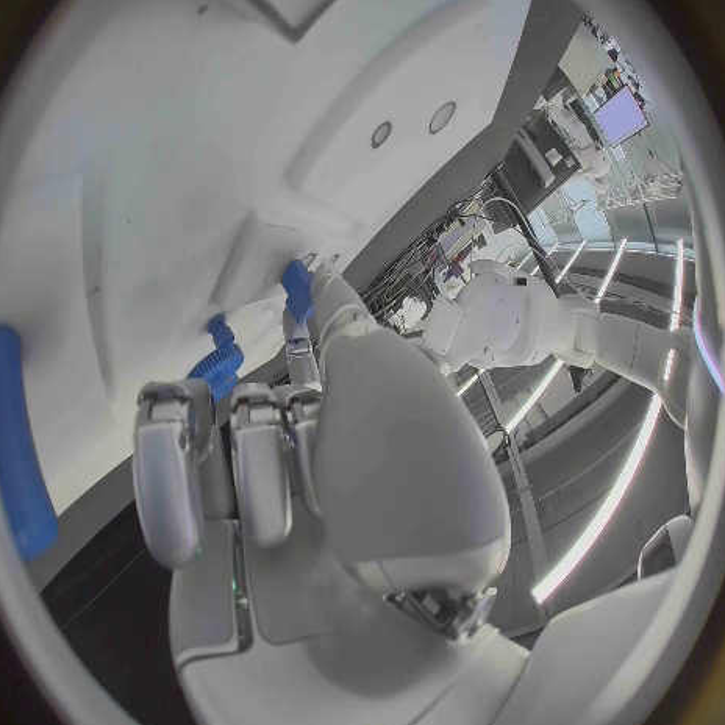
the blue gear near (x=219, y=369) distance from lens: 14.9 centimetres
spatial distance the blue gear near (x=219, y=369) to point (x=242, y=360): 2.8 centimetres
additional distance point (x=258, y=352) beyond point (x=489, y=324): 4.5 centimetres
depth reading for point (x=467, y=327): 21.1 centimetres
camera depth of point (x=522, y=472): 219.9 centimetres
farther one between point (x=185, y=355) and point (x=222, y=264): point (x=185, y=355)
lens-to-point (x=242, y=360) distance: 17.6 centimetres
